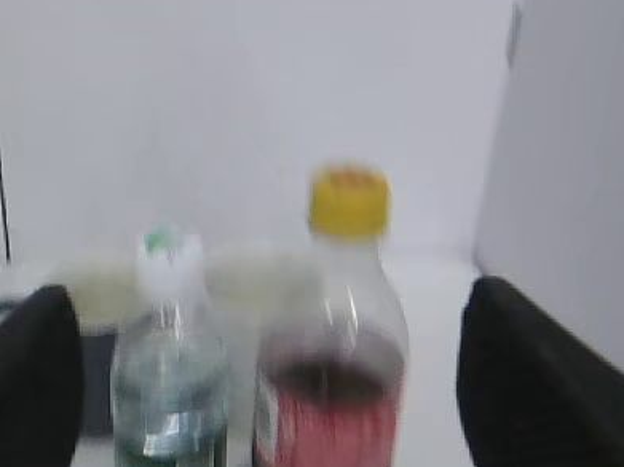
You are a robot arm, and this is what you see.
Q: Distance and direction, both horizontal and vertical, from the gripper's aim to the cola bottle seen at 327,416? Use a full sentence.
A: Centering the claw on the cola bottle seen at 327,416 means moving it 0.9 inches to the right and 5.2 inches down.
Q: how far forward along the approach axis is the cola bottle seen at 327,416 relative to the finger tips
Use a full sentence.
A: The gripper's remaining advance to be level with the cola bottle seen at 327,416 is 5.3 inches.
